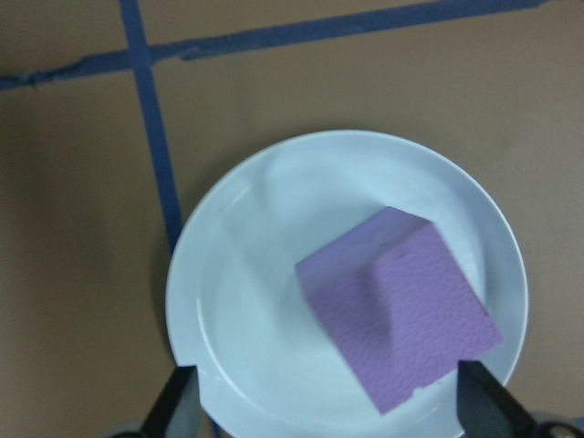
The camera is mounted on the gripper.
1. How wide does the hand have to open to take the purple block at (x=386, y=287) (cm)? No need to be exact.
Probably around 6 cm.
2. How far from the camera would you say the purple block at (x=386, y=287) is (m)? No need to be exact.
About 0.18 m.
